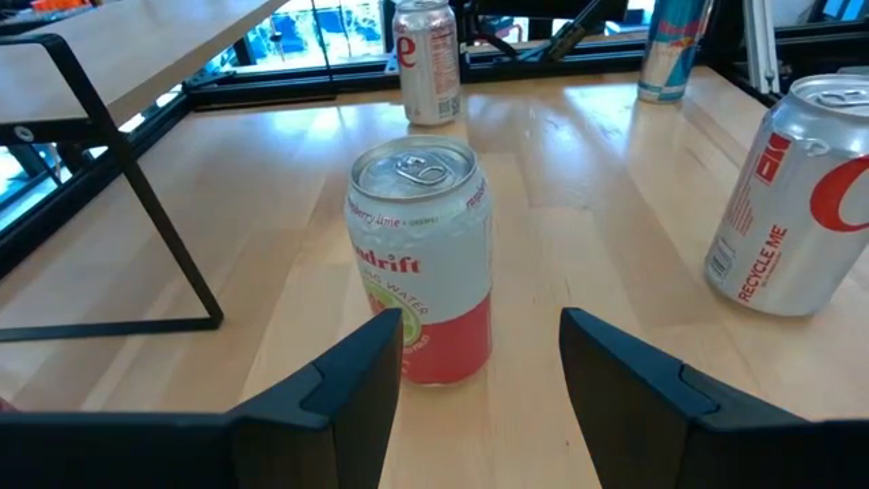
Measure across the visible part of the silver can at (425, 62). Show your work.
Actual span ≈ 6.3 cm
Endpoints: (399, 65), (458, 59)
Span in pixels = sqrt((458 - 399)^2 + (65 - 59)^2) = 59 px
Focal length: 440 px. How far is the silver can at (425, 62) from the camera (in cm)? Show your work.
Distance from the camera = focal length * actual span / span in pixels = 440 * 6.3 / 59 = 47.0 cm
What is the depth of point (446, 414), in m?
0.228
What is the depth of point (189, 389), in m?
0.252
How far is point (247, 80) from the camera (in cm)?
62.7
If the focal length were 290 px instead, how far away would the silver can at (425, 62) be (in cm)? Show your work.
Distance from the camera = focal length * actual span / span in pixels = 290 * 6.3 / 59 = 31.0 cm
